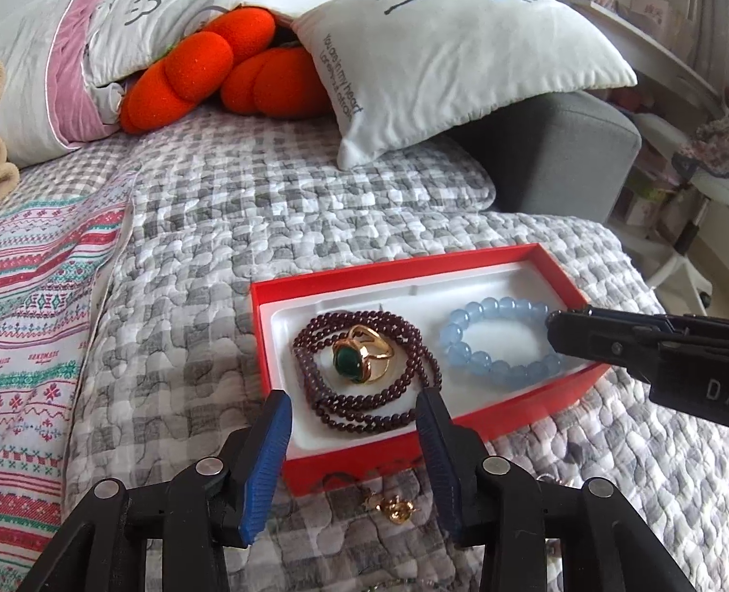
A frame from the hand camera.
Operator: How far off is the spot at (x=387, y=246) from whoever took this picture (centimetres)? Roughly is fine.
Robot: approx. 29 centimetres
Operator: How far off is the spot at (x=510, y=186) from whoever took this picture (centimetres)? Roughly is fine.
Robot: approx. 40 centimetres
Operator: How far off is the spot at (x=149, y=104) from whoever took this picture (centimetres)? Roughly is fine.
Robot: approx. 47 centimetres
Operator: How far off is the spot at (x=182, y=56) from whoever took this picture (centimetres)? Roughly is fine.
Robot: approx. 44 centimetres
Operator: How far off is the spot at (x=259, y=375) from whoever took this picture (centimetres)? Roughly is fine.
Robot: approx. 20 centimetres
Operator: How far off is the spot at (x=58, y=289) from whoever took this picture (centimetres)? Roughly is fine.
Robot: approx. 27 centimetres
